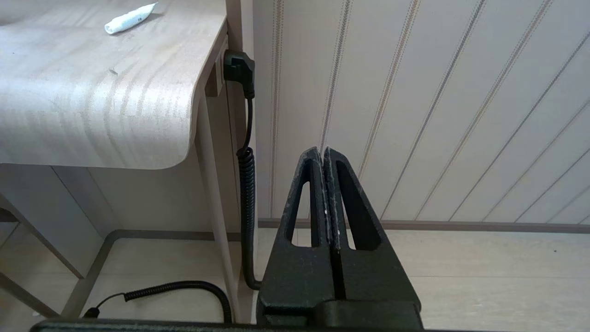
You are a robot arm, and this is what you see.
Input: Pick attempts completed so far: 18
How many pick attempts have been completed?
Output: 18 pick attempts
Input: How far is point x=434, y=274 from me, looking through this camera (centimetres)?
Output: 94.6
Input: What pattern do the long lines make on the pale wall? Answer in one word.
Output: Stripes
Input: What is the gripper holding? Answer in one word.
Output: Nothing
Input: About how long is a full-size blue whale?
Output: About 25 to 30 metres
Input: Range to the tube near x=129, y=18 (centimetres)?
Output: 31.1
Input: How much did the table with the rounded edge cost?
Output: The photo can't tell me what the table cost.
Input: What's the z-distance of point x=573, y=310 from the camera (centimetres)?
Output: 90.1
